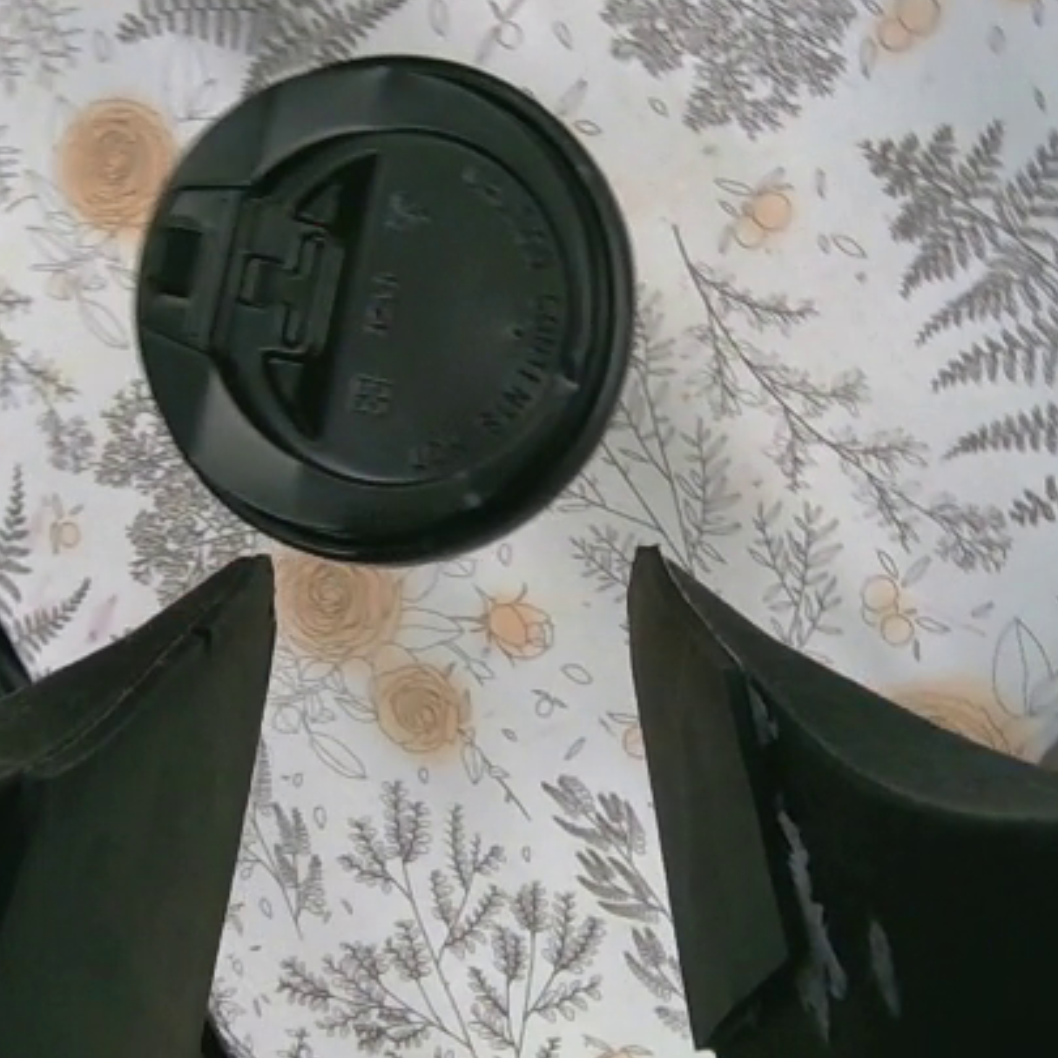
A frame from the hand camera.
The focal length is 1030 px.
Do you know how wide the lid is? Use centimetres. Roughly is fine.
=> About 9 centimeters, judging by the image.
camera to the lid distance pls
Use centimetres. Roughly is fine.
=> I'd say 18 centimeters.
